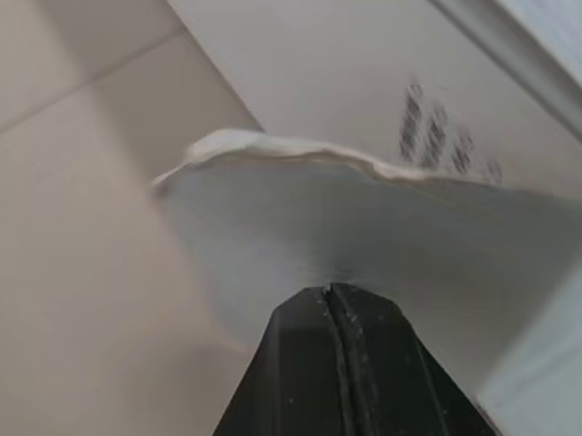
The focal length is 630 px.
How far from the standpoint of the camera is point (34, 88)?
0.186 metres

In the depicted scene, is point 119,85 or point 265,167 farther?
point 119,85

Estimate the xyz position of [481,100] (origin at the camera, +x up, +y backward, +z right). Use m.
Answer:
(0.014, -0.076, 0.023)

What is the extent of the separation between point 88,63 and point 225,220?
117 millimetres

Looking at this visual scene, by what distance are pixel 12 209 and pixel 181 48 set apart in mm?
67

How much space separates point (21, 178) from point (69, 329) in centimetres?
4.9

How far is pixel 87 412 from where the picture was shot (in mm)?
131

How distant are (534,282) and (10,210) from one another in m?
0.133

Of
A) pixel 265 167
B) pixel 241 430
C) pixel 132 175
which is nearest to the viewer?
pixel 241 430

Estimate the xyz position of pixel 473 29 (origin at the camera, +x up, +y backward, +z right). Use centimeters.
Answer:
(2.2, -7.4, 2.1)

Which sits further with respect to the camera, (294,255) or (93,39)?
(93,39)

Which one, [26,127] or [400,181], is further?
[26,127]

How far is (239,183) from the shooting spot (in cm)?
9.0

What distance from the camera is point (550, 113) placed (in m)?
0.068

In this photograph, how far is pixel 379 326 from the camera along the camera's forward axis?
74mm

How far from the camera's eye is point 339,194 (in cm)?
8.4

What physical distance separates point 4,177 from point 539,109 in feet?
0.473

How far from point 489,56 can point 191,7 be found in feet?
0.404

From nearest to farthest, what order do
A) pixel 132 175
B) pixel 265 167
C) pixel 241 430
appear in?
pixel 241 430 < pixel 265 167 < pixel 132 175

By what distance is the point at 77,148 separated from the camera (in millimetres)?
174

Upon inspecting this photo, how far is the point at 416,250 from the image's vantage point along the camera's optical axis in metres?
0.086

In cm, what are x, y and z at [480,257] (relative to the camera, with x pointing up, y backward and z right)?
(-0.5, -8.3, 2.5)

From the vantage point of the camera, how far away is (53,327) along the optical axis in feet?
0.470
